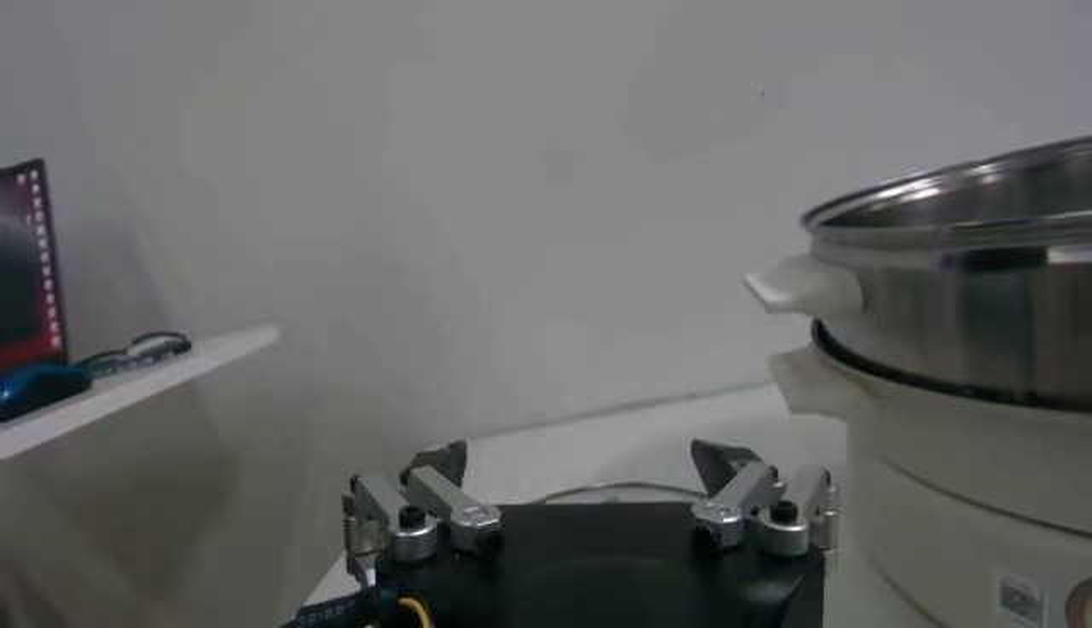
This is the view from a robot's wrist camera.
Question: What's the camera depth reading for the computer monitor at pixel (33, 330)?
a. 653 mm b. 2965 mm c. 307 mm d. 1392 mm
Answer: a. 653 mm

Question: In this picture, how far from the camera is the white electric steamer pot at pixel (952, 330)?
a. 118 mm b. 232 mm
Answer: b. 232 mm

